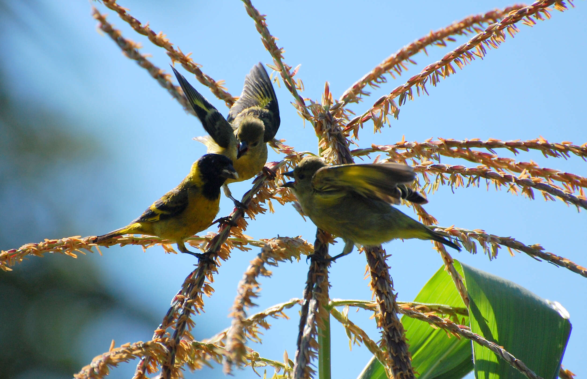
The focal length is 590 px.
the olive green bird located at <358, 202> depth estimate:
13.7 inches
